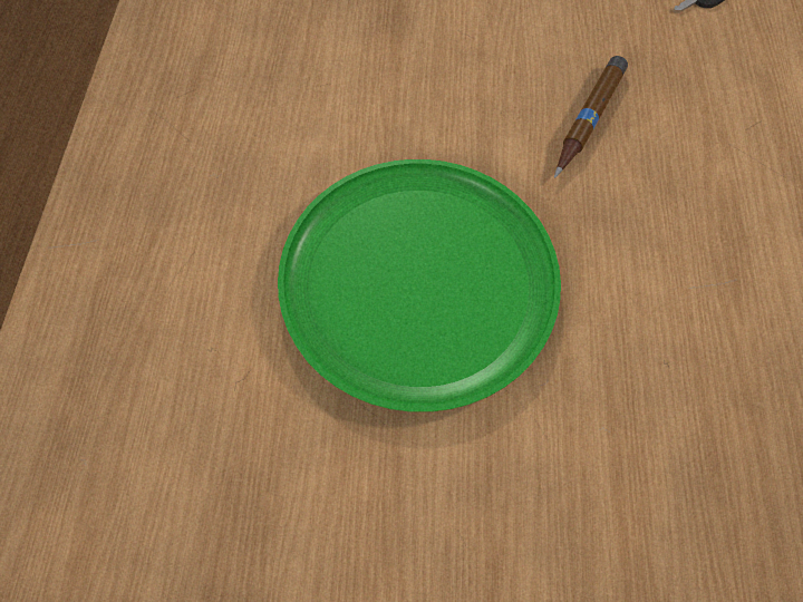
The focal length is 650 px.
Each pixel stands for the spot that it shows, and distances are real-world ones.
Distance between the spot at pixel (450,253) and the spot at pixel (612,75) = 18.0 cm
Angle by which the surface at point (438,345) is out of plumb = 90 degrees
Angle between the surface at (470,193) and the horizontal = 21 degrees
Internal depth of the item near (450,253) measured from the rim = 1.1 cm
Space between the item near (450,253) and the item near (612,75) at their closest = 3.2 cm
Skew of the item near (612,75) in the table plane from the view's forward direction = 29 degrees
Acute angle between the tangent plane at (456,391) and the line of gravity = 66 degrees
